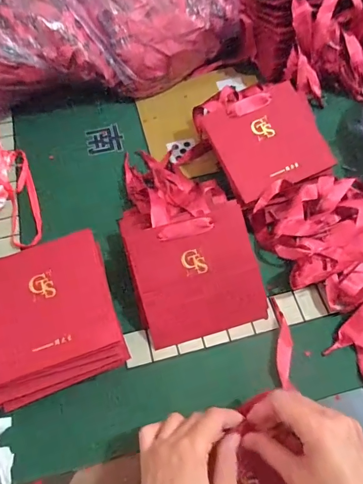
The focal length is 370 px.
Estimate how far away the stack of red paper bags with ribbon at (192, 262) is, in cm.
47.7
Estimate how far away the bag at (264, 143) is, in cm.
51.2
